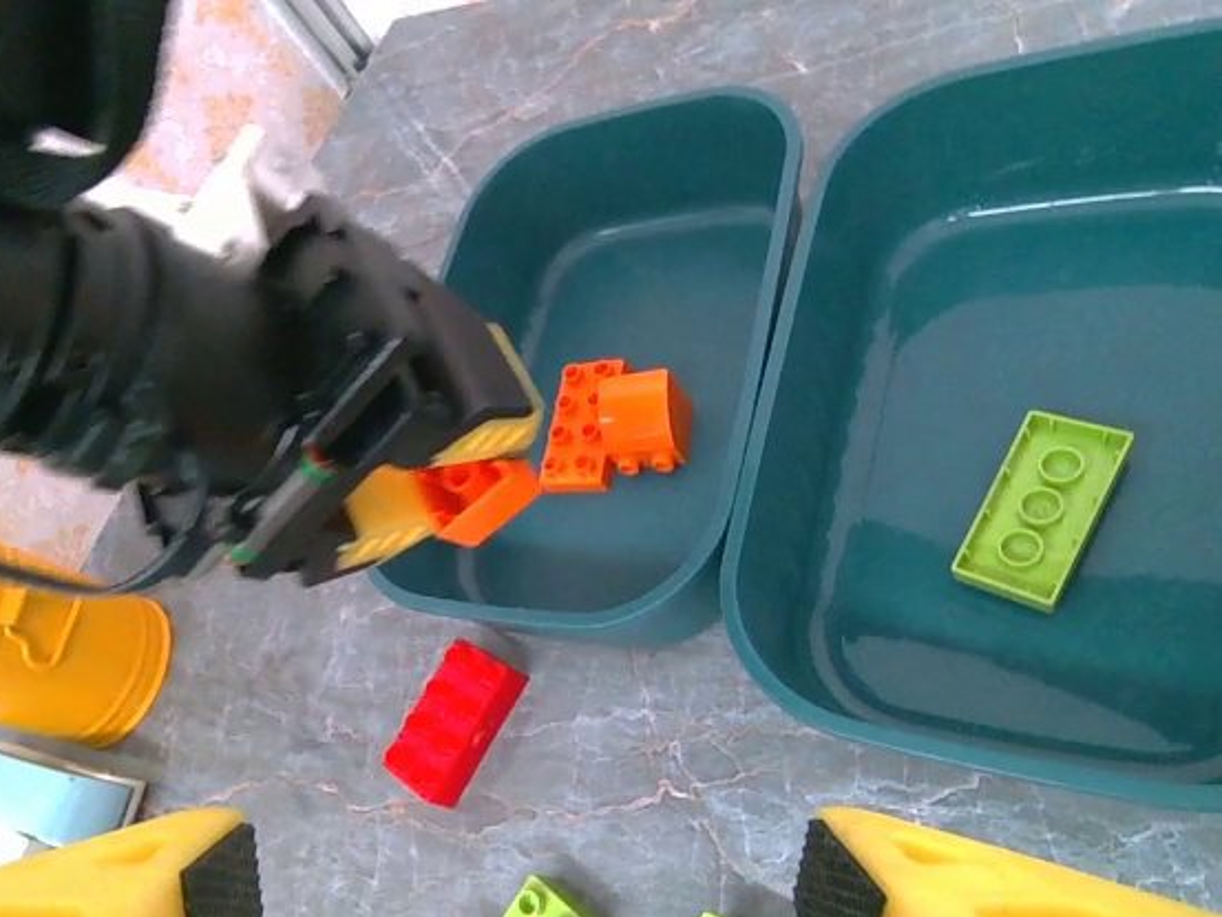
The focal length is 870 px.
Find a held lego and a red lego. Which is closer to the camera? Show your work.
Held lego: at (482, 498), depth: about 27.6 cm
Red lego: at (456, 719), depth: about 35.6 cm
Depths: 27.6 < 35.6
Closer: held lego
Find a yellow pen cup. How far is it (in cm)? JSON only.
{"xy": [40, 652], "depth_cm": 42.8}
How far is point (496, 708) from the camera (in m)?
0.359
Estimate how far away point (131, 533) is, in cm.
56.6
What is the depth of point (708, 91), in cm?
35.6
